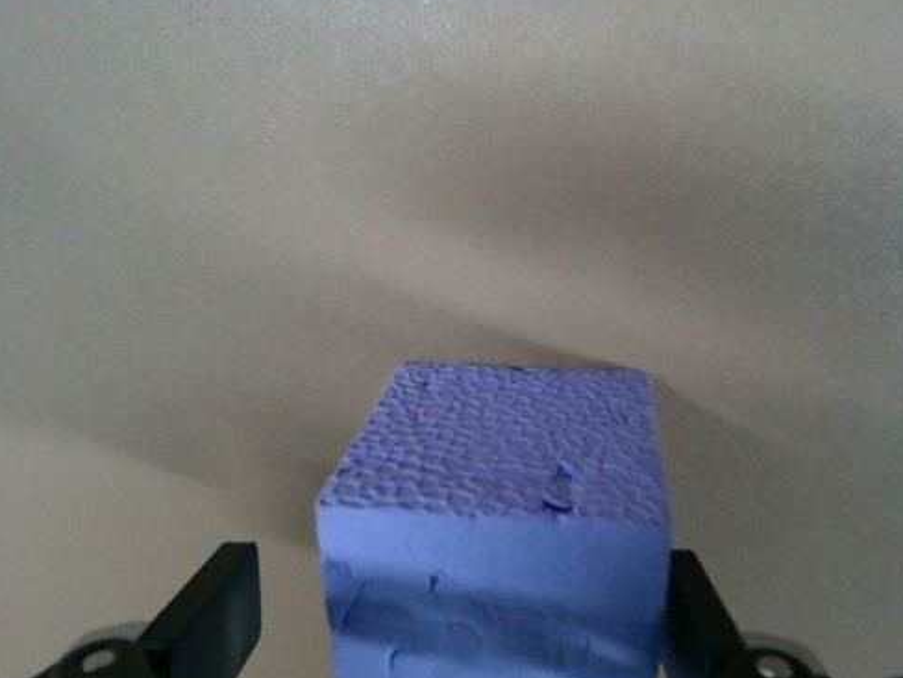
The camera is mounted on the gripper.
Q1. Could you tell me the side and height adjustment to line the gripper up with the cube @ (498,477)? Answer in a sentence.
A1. I'd say 0.010m to the right and 0.036m up.

